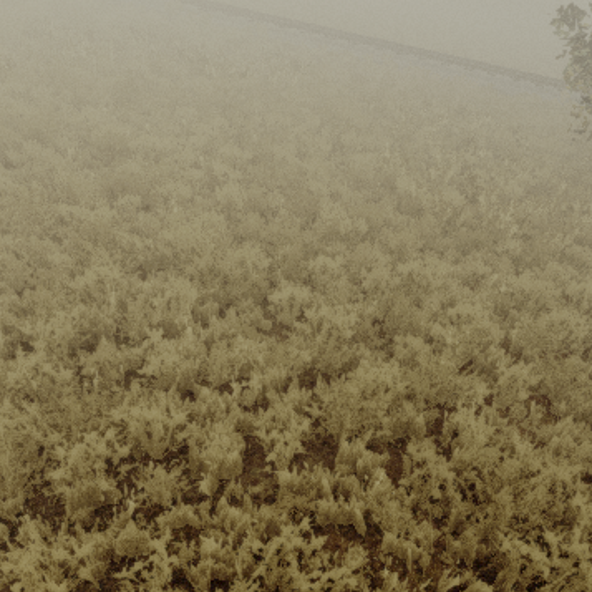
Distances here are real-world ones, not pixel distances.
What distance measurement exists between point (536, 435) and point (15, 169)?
30.3ft

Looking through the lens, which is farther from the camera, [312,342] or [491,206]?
[491,206]

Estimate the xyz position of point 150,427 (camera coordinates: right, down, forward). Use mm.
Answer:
(-1299, 1227, 5044)

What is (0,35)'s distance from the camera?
1704 centimetres

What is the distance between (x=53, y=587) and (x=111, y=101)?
12.6 metres

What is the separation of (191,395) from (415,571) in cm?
296

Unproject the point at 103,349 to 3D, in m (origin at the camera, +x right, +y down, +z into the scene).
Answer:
(-1.87, 0.57, 5.70)

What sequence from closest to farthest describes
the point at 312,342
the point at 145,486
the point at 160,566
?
the point at 160,566
the point at 145,486
the point at 312,342

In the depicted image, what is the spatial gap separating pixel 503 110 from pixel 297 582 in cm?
1974

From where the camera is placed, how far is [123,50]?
63.3 feet

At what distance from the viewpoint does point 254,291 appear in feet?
22.9

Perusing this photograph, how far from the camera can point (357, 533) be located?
4.41m

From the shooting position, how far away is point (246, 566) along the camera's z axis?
143 inches

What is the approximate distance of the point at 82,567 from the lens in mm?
3821

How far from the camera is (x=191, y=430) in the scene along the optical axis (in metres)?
5.08

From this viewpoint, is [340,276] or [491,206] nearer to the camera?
[340,276]

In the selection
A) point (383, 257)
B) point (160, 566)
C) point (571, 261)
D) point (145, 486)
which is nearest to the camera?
point (160, 566)

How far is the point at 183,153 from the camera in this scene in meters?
10.6

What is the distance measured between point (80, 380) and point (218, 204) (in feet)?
15.3

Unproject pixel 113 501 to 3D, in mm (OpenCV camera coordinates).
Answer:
(-1504, 1756, 4613)

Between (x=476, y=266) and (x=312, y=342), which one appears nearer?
(x=312, y=342)

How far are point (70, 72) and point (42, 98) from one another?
81.0 inches

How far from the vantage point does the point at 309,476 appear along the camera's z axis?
15.0 feet
